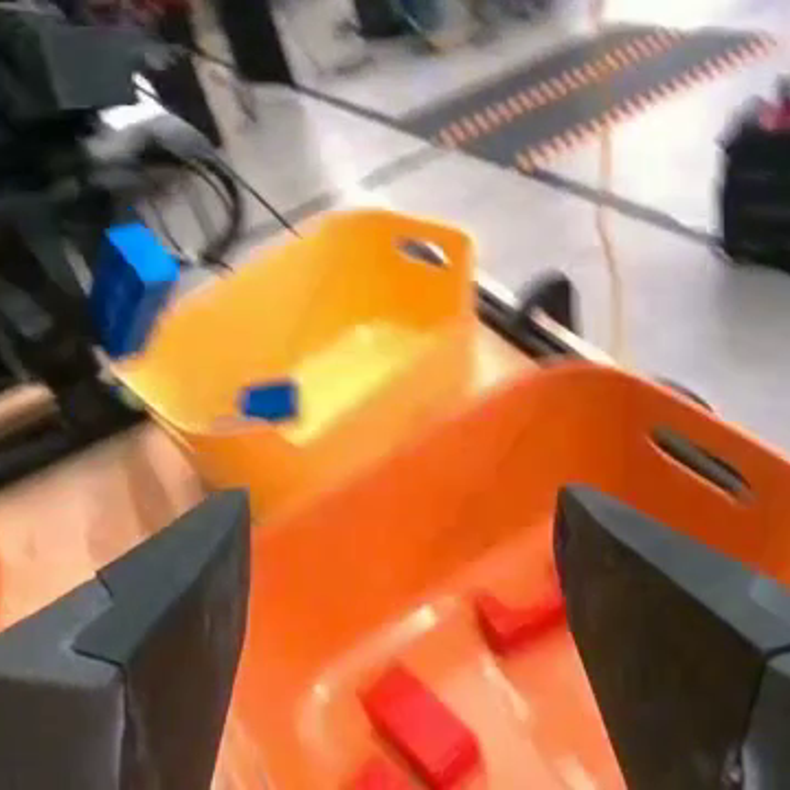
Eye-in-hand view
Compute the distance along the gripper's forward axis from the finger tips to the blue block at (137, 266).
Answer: 23 centimetres.
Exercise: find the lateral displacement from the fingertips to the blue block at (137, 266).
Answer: 10 centimetres left.
